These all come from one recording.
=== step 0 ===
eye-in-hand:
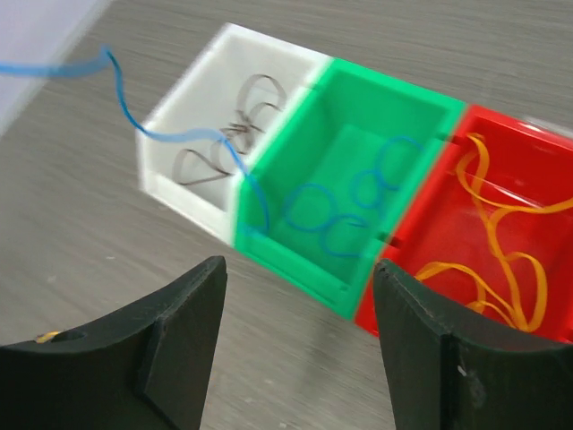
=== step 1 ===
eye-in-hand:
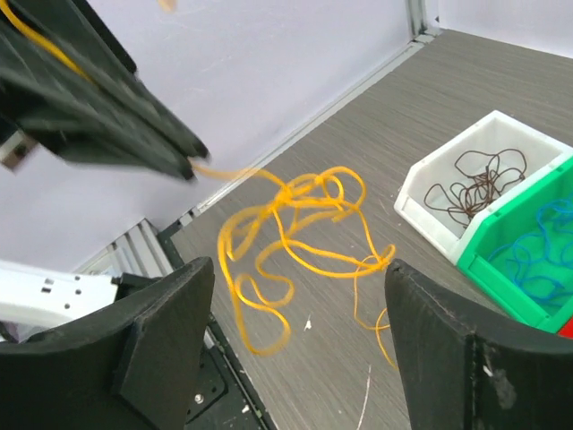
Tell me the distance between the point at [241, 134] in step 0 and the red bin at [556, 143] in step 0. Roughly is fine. 29 centimetres
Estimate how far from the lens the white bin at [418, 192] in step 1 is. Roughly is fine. 51 centimetres
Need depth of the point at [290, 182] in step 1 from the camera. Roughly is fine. 68 centimetres
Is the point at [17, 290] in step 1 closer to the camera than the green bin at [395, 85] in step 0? no
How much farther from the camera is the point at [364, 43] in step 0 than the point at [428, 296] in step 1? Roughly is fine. 33 centimetres
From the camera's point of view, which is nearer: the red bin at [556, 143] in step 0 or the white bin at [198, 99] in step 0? the red bin
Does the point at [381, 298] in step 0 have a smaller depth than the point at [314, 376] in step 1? yes
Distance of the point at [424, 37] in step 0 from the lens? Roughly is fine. 41 centimetres
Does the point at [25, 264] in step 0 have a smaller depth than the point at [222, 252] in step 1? yes
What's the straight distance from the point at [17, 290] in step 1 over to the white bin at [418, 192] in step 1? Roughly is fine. 47 centimetres
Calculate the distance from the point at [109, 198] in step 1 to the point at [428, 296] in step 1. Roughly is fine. 72 centimetres
